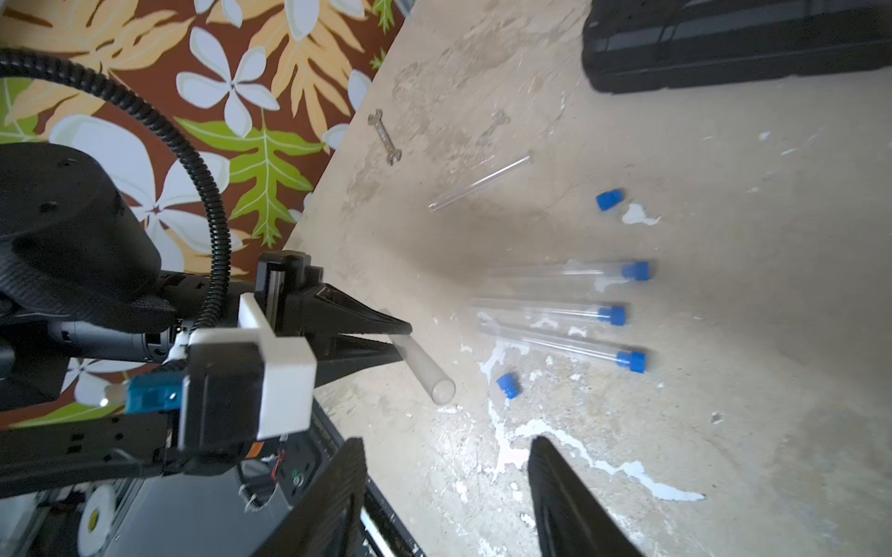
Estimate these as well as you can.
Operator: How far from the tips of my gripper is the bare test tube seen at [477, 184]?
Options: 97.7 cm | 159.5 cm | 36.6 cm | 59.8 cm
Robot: 36.6 cm
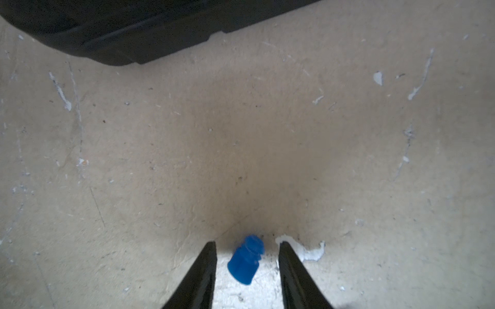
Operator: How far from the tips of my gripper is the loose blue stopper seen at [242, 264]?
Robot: 0.7 cm
